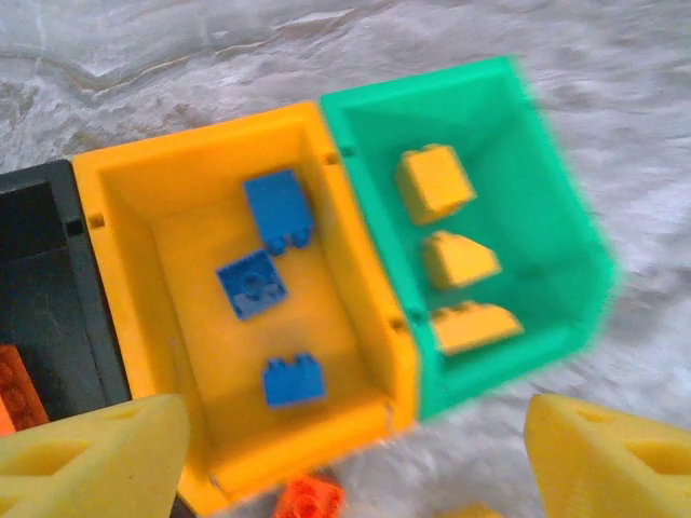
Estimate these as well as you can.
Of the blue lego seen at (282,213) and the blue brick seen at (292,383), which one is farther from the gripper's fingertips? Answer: The blue lego.
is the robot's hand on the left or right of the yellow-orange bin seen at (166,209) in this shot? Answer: Right.
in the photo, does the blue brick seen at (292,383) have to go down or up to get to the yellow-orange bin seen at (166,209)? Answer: Up.
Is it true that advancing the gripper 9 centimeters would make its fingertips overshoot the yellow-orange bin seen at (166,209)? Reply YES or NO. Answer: NO.
